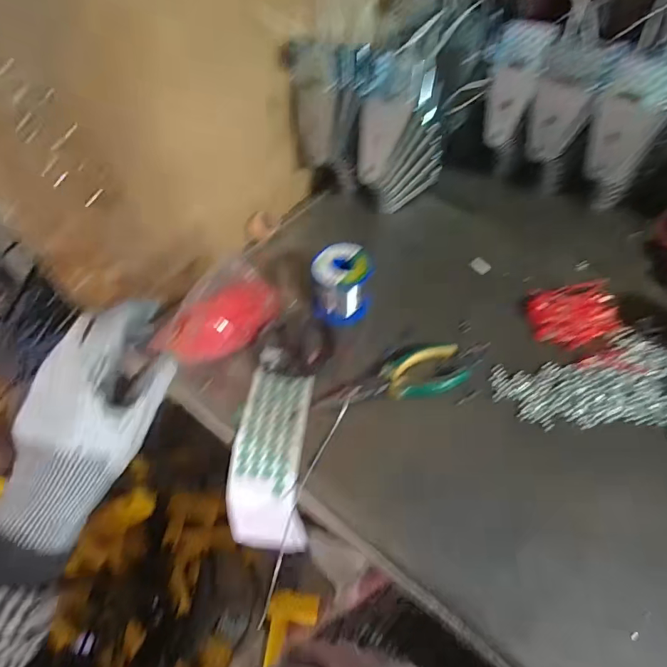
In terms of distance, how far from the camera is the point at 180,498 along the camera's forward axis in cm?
107.8

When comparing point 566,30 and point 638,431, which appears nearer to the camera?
point 638,431

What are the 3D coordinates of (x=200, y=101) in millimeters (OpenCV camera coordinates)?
(-139, -242, 459)

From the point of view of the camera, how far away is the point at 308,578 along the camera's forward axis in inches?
44.78

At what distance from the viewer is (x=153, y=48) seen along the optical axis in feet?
1.31

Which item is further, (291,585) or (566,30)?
(291,585)

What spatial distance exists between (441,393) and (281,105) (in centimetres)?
38.7

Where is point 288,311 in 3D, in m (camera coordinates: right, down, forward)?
(-0.053, -0.026, 0.522)

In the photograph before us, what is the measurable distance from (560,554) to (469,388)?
16.6 centimetres

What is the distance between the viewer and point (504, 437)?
1.561ft

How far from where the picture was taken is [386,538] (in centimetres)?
49.6

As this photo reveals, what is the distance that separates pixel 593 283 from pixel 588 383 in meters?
0.16

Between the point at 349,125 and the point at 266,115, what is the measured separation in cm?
10.5

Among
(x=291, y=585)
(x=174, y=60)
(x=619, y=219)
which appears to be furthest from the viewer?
(x=291, y=585)

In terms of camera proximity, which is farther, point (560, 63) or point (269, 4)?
point (560, 63)

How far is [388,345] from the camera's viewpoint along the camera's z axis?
1.597ft

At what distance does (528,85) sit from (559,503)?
1.612 ft

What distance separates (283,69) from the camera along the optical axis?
1.666ft

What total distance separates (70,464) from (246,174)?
388mm

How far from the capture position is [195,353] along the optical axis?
0.43 meters

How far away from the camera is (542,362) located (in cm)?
47.4

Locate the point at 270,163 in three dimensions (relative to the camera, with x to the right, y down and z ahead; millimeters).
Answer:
(-80, -215, 556)

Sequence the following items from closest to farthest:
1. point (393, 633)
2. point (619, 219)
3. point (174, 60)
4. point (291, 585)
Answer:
point (174, 60), point (393, 633), point (619, 219), point (291, 585)
